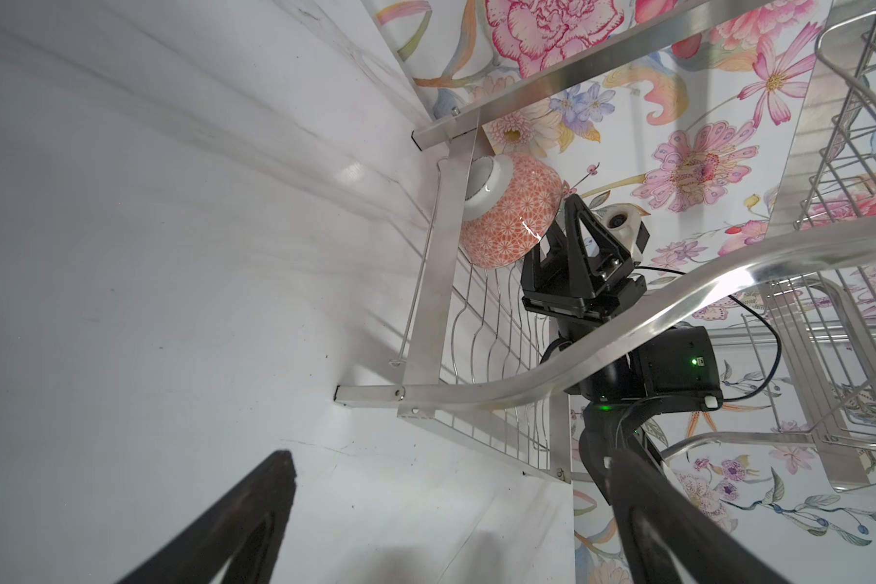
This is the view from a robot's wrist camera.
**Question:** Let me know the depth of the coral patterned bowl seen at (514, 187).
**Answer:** 0.281 m.

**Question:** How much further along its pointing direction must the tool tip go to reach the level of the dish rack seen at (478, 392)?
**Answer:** 0.068 m.

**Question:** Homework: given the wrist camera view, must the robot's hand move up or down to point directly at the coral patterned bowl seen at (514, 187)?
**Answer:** Up.

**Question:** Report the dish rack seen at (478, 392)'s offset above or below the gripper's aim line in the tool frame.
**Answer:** Down: 0.037 m.

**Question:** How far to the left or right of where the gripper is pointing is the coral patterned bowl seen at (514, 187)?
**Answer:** Right: 0.052 m.

